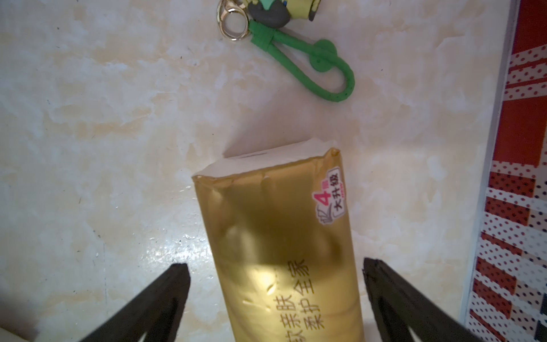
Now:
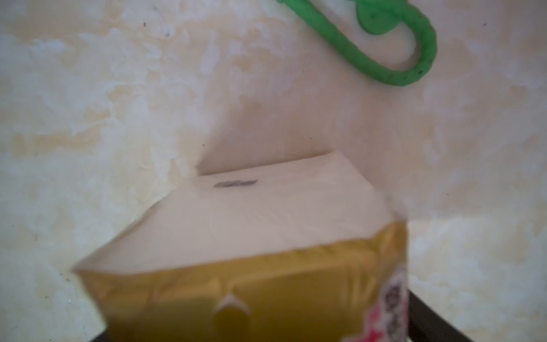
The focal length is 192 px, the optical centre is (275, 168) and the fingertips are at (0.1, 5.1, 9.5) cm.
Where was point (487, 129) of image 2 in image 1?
[391, 130]
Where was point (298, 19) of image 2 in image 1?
[275, 61]
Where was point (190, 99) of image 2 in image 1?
[206, 104]
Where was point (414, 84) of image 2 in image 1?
[344, 101]
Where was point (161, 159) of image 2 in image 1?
[183, 143]
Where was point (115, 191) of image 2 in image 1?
[147, 166]
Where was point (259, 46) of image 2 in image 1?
[252, 74]
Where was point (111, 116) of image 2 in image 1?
[151, 113]
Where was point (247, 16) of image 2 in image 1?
[245, 57]
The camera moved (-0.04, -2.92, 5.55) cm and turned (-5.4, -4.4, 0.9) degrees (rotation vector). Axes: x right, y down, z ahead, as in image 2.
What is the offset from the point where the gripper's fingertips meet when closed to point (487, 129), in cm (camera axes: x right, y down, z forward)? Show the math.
Same point in image 1: (391, 130)
Lens distortion: small
With the camera's turn undone = (391, 130) rotated by (5.4, 4.4, -0.9) degrees = (415, 106)
Disparity in x = 415 - 487 = -72 px
Pixels from centre = 415 - 275 = 140 px
Depth = (focal length * move right - pixels from centre * move ahead) / disparity = (192 * (-0.04) - 140 * 5.55) / (-72) = (-7.68 - 777) / (-72) = -784.68 / (-72) = 10.9 cm
Right of the camera: about 12.1 cm
Down from the camera: about -2.0 cm
Offset = (right, down, depth) - fingertips = (12.1, -2.0, 10.9) - (0.1, 5.1, 9.5) = (12.0, -7.1, 1.4) cm
Would the fingertips close on that exact spot? no
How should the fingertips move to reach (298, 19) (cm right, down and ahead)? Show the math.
Same point in image 1: (275, 61)
Lens distortion: small, but non-square pixels can throw off triangulation
Depth: about 9.3 cm
Right of the camera: about 1.1 cm
Down from the camera: about -6.7 cm
Offset = (right, down, depth) - fingertips = (1.1, -6.7, 9.3) - (0.1, 5.1, 9.5) = (1.0, -11.8, -0.2) cm
Would the fingertips close on that exact spot? no
